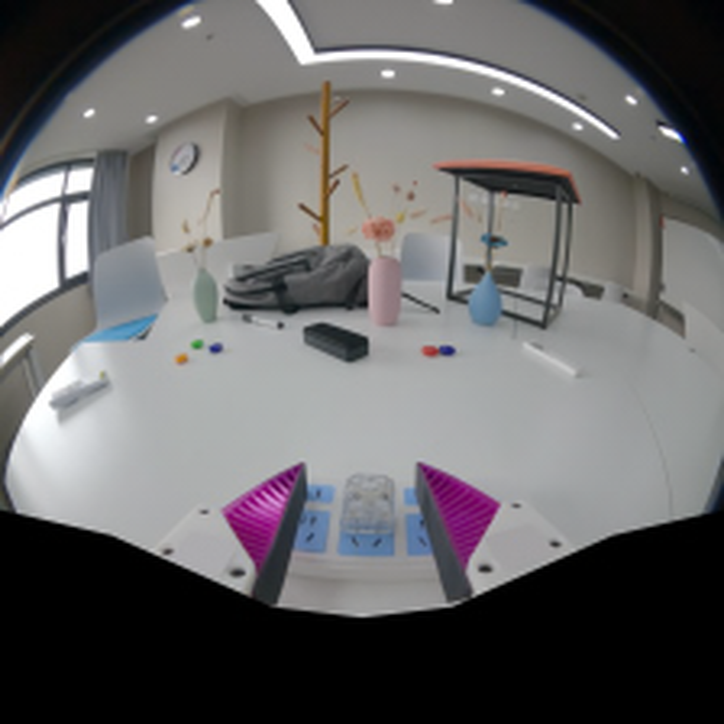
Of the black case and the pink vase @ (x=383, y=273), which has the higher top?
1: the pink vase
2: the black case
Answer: 1: the pink vase
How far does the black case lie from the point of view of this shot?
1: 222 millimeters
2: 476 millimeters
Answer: 2: 476 millimeters
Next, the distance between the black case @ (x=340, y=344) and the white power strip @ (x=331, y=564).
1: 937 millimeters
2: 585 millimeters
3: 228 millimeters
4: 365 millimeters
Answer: 4: 365 millimeters
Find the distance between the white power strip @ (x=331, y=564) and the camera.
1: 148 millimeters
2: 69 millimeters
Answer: 1: 148 millimeters
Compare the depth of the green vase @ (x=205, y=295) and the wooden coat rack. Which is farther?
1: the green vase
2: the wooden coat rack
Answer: 2: the wooden coat rack
